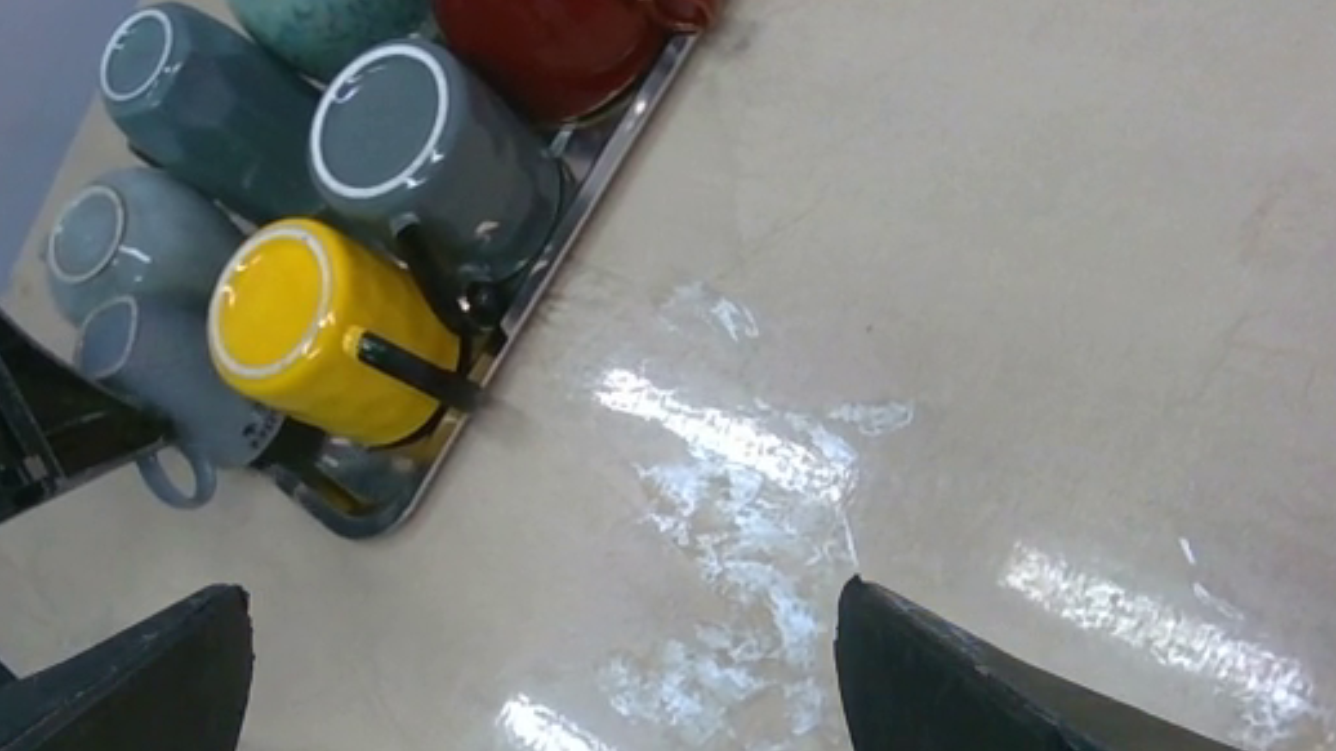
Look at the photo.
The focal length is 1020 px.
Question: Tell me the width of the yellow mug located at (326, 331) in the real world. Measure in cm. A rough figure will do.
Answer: 8 centimeters

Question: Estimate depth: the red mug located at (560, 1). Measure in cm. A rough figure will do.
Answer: 44 centimeters

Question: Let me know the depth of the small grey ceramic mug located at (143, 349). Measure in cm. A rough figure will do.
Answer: 46 centimeters

